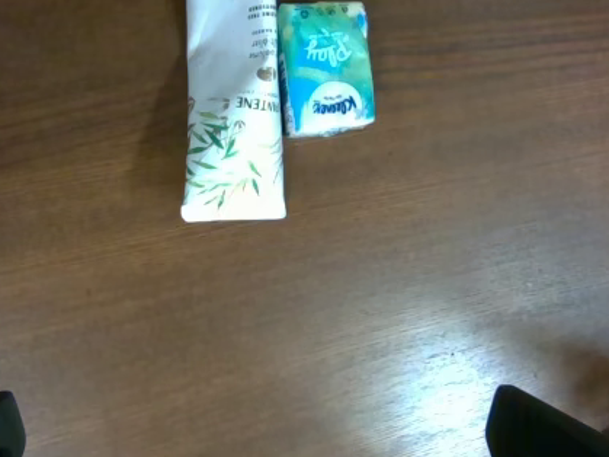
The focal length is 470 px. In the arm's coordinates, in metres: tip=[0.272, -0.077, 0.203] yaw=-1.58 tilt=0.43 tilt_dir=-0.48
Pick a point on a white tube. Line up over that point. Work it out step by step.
White tube: pixel (233, 125)
Spot straight below the gripper: (190, 274)
Gap right in the image ≈ 0.021 m
Gap up in the image ≈ 0.088 m
Image right, in the arm's axes = (cos(yaw), sin(yaw)) = (cos(-1.58), sin(-1.58)) = (-0.009, -1.000)
Image up, in the arm's axes = (-sin(yaw), cos(yaw)) = (1.000, -0.009)
Move = gap right × image right + gap up × image up = 0.021 × (-0.009, -1.000) + 0.088 × (1.000, -0.009) = (0.088, -0.022) m
New position = tip + move = (0.272, -0.077) + (0.088, -0.022) = (0.360, -0.099) m
Distance to move = √(0.088² + (-0.022)²) = 0.091 m
Already lined up (within 0.02 m)? 0.091 ≥ 0.02, so no
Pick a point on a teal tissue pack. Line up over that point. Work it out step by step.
Teal tissue pack: pixel (326, 80)
Spot straight below the gripper: (190, 274)
Gap right in the image ≈ 0.079 m
Gap up in the image ≈ 0.120 m
Image right, in the arm's axes = (cos(yaw), sin(yaw)) = (cos(-1.58), sin(-1.58)) = (-0.009, -1.000)
Image up, in the arm's axes = (-sin(yaw), cos(yaw)) = (1.000, -0.009)
Move = gap right × image right + gap up × image up = 0.079 × (-0.009, -1.000) + 0.120 × (1.000, -0.009) = (0.119, -0.080) m
New position = tip + move = (0.272, -0.077) + (0.119, -0.080) = (0.391, -0.157) m
Distance to move = √(0.119² + (-0.080)²) = 0.143 m
Already lined up (within 0.02 m)? 0.143 ≥ 0.02, so no
